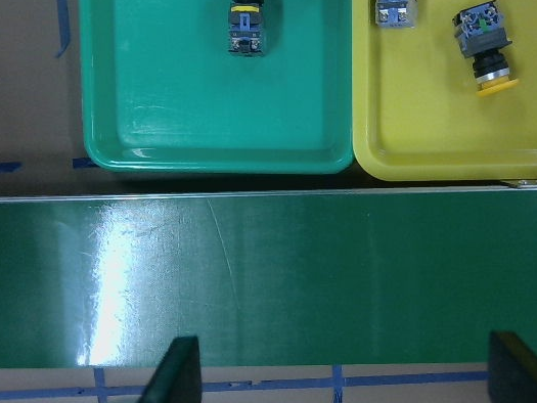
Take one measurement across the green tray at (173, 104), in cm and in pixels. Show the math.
Real size ≈ 24.2 cm
Edge pixels: (82, 50), (350, 50)
Size in the image = 350 - 82 = 268 px
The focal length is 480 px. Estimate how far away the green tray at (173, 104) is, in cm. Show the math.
Distance from the camera = focal length · real size / size in the image = 480 · 24.2 / 268 = 43.3 cm
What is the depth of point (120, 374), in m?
0.486
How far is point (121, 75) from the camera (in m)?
0.451
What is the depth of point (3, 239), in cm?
40.0
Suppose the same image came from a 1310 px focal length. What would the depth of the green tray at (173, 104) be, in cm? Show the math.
Distance from the camera = focal length · real size / size in the image = 1310 · 24.2 / 268 = 118.3 cm
